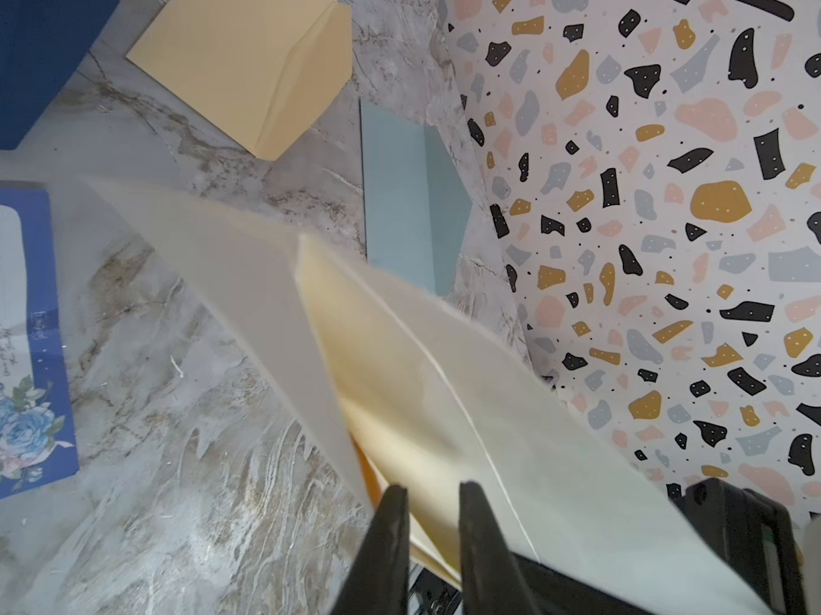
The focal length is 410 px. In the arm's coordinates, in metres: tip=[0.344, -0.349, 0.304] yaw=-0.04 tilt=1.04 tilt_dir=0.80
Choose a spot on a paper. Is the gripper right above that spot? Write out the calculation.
Paper: at (245, 44)
Where the gripper would land: (119, 421)
Error right in the picture ≈ 0.047 m
Error up in the picture ≈ 0.304 m
Picture right, in the arm's axes = (cos(yaw), sin(yaw)) = (cos(-0.04), sin(-0.04)) = (0.999, -0.040)
Picture up, in the arm's axes = (-sin(yaw), cos(yaw)) = (0.040, 0.999)
Move = error right × picture right + error up × picture up = 0.047 × (0.999, -0.040) + 0.304 × (0.040, 0.999) = (0.059, 0.302) m
Target = tip + move = (0.344, -0.349) + (0.059, 0.302) = (0.403, -0.047) m
Length of the move = √(0.059² + 0.302²) = 0.308 m
Lined up (within 0.02 m)? 0.308 ≥ 0.02, so no
